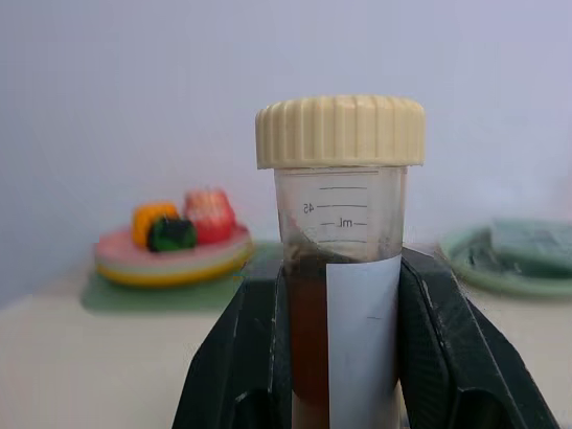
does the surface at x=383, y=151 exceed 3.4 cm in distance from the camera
Yes.
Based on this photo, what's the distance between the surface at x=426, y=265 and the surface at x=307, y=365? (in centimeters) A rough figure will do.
3 cm.
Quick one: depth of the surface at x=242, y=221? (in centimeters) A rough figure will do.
61 cm.
